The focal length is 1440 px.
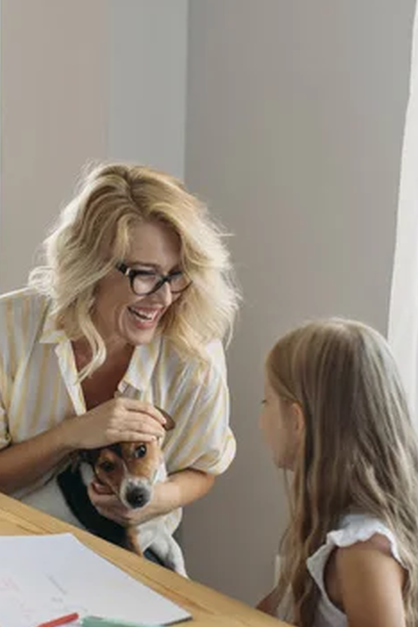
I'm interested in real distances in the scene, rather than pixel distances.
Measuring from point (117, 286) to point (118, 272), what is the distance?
28 millimetres

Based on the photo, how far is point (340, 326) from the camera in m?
2.03

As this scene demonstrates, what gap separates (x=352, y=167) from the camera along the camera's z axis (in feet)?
9.71

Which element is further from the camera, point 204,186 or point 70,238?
point 204,186

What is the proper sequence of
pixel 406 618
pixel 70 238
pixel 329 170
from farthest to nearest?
1. pixel 329 170
2. pixel 70 238
3. pixel 406 618

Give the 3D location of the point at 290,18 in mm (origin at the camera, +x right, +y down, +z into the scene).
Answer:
(173, -625, 3050)

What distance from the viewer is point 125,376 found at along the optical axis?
2.51 m

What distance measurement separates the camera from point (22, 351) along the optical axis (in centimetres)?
249

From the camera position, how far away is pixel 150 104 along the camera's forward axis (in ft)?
10.5

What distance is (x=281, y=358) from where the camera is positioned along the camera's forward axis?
2.06m

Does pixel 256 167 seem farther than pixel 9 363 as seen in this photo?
Yes

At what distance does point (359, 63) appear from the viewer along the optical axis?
2907 mm

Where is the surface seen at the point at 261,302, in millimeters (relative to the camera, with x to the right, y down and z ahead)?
(117, -24, 3225)

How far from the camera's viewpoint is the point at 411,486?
2.00 m

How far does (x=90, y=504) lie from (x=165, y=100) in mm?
1150

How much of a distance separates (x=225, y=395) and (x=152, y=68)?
2.97 feet

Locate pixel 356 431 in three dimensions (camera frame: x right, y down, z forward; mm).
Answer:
(202, 162, 2000)

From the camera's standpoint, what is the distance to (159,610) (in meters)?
1.89

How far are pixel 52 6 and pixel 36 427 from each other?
109 centimetres

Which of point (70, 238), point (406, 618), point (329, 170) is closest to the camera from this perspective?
point (406, 618)

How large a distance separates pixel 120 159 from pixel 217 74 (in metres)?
0.31

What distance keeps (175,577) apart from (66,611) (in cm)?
21

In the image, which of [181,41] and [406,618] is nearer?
[406,618]
